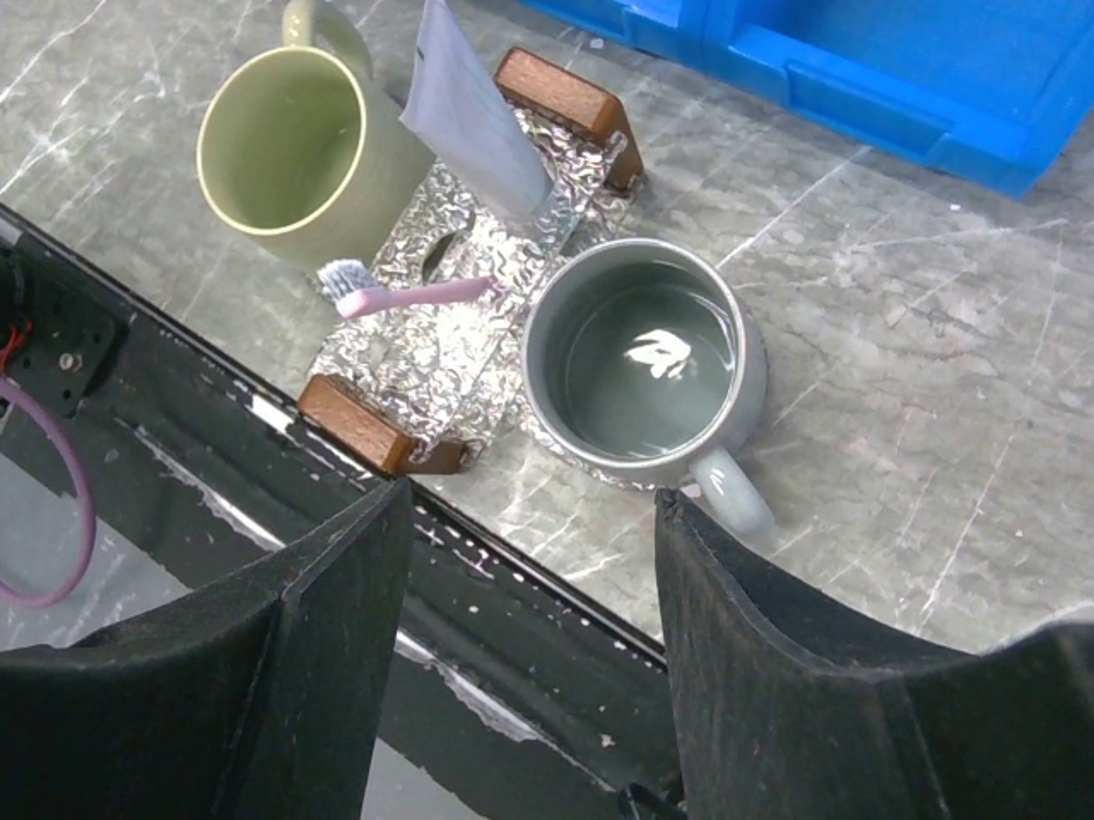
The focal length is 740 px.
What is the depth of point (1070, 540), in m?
0.32
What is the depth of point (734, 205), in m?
0.37
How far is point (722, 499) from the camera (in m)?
0.28
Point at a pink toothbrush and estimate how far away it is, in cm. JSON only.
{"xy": [349, 286], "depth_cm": 21.5}
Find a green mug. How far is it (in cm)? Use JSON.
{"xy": [315, 163], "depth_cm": 41.9}
